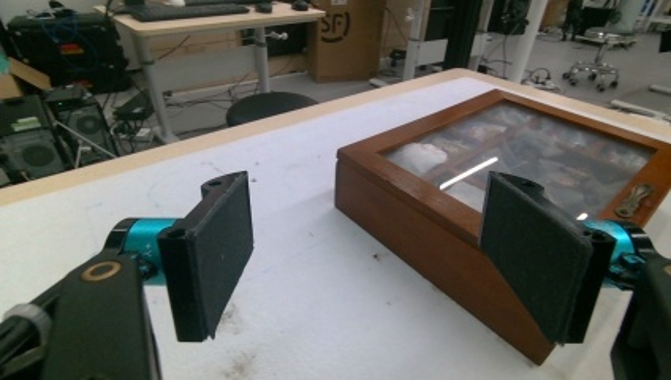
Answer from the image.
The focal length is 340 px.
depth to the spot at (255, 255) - 0.270 metres
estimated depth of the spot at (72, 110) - 1.336 metres
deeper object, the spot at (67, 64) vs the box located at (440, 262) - the spot at (67, 64)
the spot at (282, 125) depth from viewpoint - 0.468 metres
